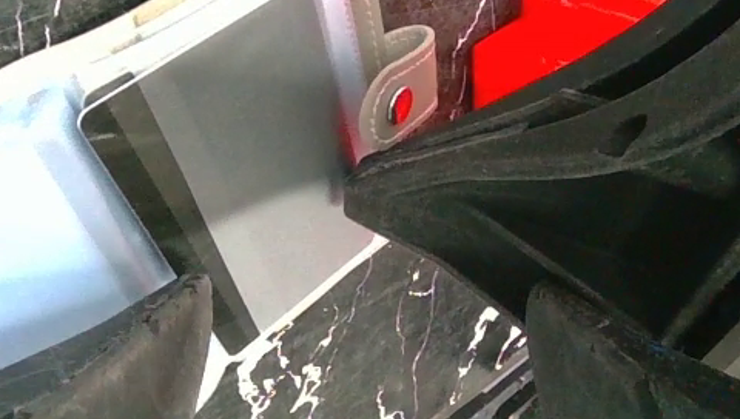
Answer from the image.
[request] Between pixel (x=603, y=351) and pixel (x=17, y=176), what's the distance? [metres] Leave out the unit.
[reply] 0.100
[request] Would pixel (x=333, y=353) be farther from the viewpoint than pixel (x=312, y=159)?
[reply] yes
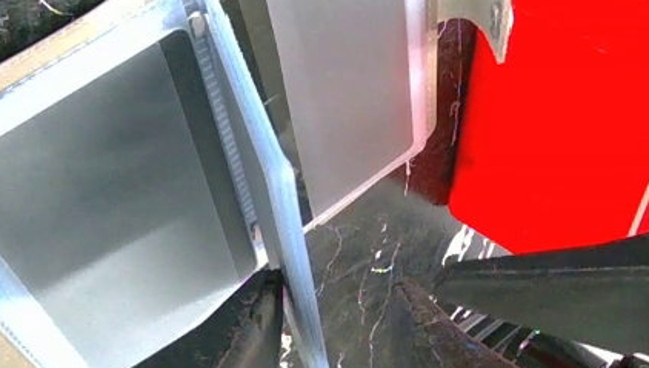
[request] Between pixel (x=114, y=17) and pixel (x=325, y=268), what's the distance? [metres] Leave out the unit.
[reply] 0.136
[request] Would pixel (x=583, y=367) be farther from the viewpoint than pixel (x=205, y=156)?
[reply] yes
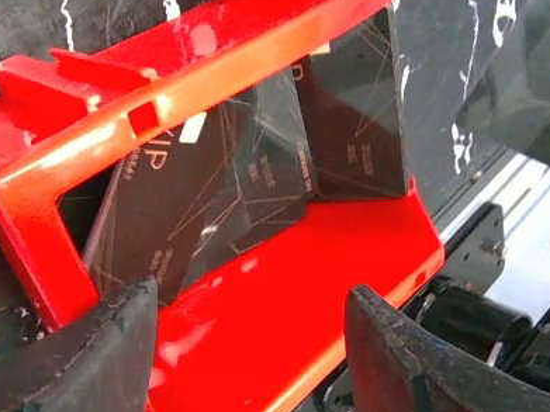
[request] Between pixel (x=394, y=290) and pixel (x=419, y=148), what's the distance? [metres] Leave out the unit.
[reply] 0.152
[request] Would pixel (x=469, y=62) be farther from the viewpoint than pixel (x=155, y=130)?
[reply] yes
